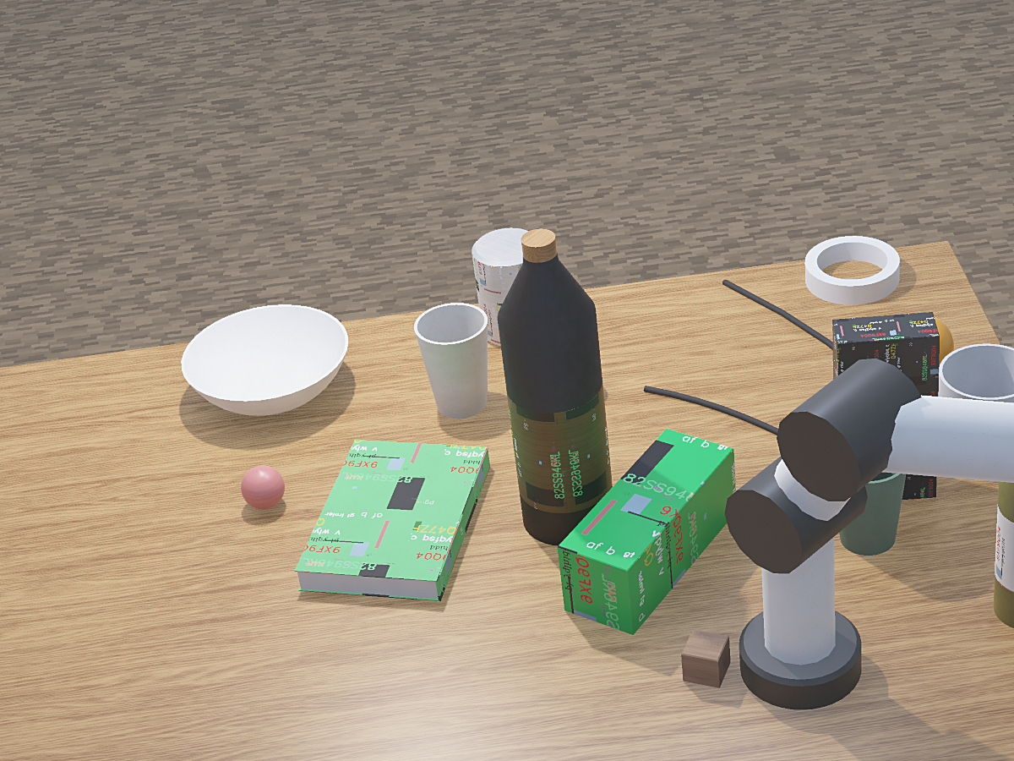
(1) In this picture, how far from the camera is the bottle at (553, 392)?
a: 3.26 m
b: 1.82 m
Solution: b
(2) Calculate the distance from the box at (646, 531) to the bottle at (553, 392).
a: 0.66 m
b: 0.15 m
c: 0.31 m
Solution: b
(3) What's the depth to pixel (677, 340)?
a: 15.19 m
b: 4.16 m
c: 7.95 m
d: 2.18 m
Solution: d
